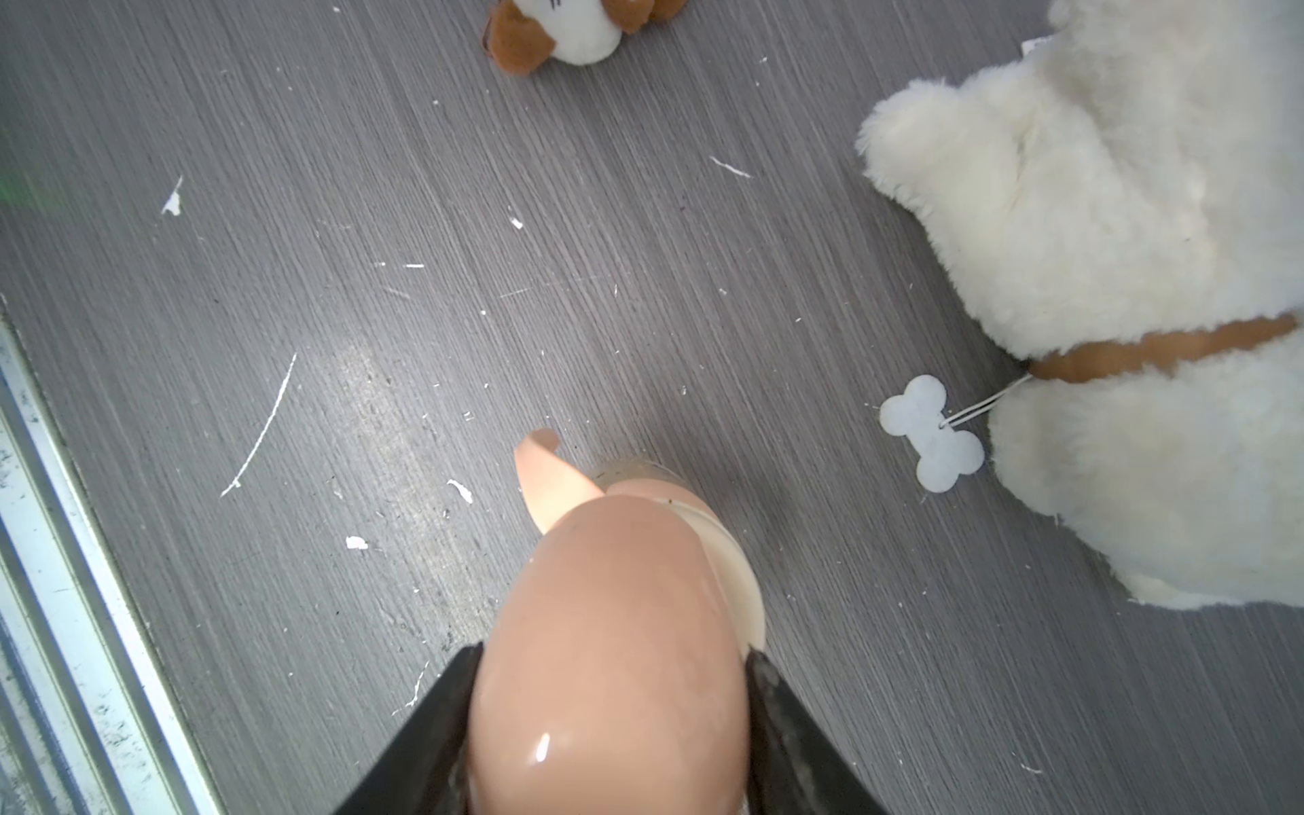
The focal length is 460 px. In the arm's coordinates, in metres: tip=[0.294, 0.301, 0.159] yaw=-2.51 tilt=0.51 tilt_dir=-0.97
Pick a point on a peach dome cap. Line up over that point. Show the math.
Peach dome cap: at (606, 600)
Spot straight below the gripper: (631, 671)
Offset right in the picture: about -0.005 m
Offset up in the picture: about 0.020 m
Picture right, in the arm's axes = (cos(yaw), sin(yaw)) = (cos(-2.51), sin(-2.51)) = (-0.807, -0.590)
Picture up, in the arm's axes = (-sin(yaw), cos(yaw)) = (0.590, -0.807)
Move = offset right * picture right + offset up * picture up = -0.005 * (-0.807, -0.590) + 0.020 * (0.590, -0.807) = (0.016, -0.013) m
New position = tip + move = (0.294, 0.301) + (0.016, -0.013) = (0.310, 0.288) m
Distance to move = sqrt(0.016^2 + (-0.013)^2) = 0.021 m
Lined up before the move (within 0.02 m)? 0.021 >= 0.02, so no
